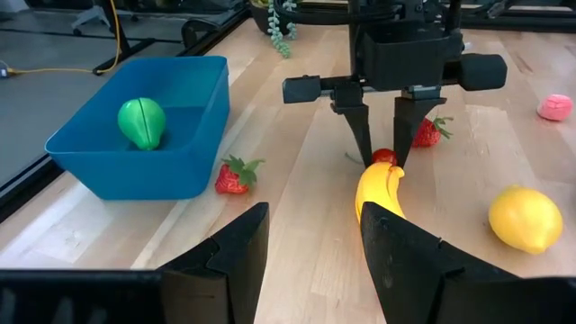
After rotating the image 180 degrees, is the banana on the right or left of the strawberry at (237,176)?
left
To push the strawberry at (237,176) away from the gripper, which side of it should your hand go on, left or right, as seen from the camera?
right
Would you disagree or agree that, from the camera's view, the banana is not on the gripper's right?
disagree
